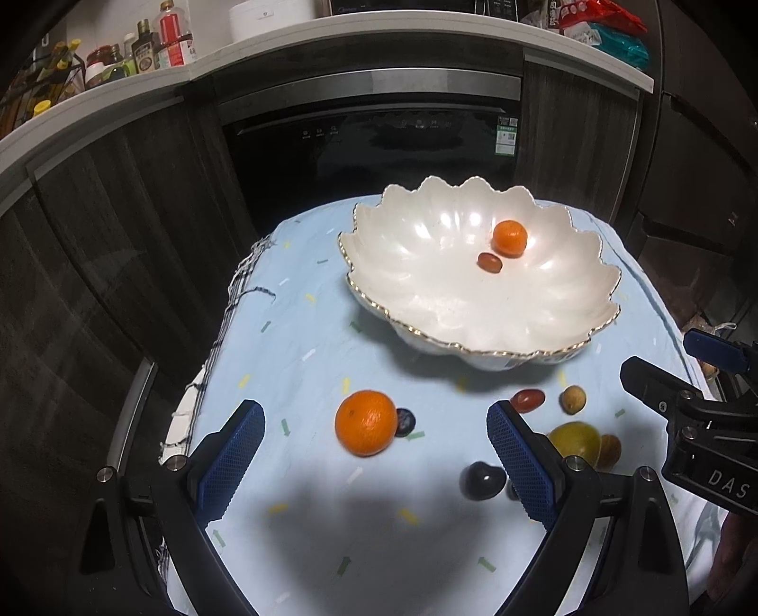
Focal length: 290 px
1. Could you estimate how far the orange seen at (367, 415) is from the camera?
Roughly 18.3 cm.
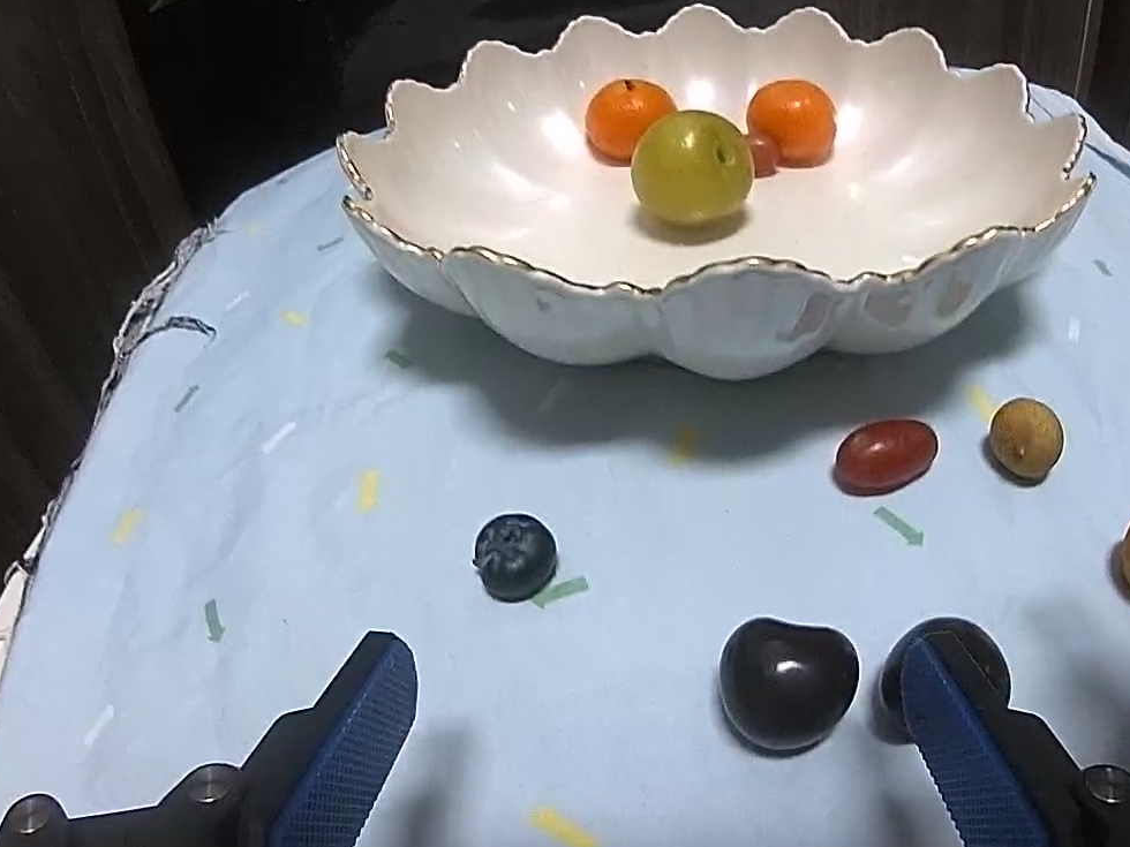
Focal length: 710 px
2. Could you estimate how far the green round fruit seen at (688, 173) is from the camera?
Roughly 25.0 cm.
